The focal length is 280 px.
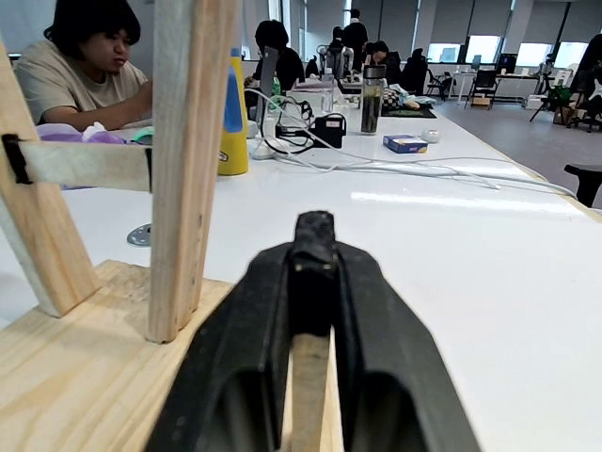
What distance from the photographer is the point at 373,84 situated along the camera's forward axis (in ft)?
2.613

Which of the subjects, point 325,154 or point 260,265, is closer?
point 260,265

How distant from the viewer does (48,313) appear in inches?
7.68

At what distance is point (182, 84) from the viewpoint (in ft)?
0.398

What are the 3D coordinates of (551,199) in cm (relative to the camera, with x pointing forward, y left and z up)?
(41.1, -35.8, 6.0)

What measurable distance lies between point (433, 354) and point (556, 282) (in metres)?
0.280

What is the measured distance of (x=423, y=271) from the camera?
268 millimetres

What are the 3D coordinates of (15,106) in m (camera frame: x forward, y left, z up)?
(0.158, 0.164, 0.076)

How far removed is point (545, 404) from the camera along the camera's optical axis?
16.2 cm

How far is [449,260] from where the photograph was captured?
0.284 meters

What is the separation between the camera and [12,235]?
6.80 inches

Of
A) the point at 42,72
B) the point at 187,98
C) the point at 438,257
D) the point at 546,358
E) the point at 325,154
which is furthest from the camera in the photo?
the point at 42,72

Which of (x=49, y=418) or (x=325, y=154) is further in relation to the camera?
(x=325, y=154)

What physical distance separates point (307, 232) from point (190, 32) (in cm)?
9.5

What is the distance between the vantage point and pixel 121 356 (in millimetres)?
168

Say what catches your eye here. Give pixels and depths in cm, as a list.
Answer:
- standing leg [189, 160]: 13.8 cm

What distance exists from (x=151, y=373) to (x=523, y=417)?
0.208 m

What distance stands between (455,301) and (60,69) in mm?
1246
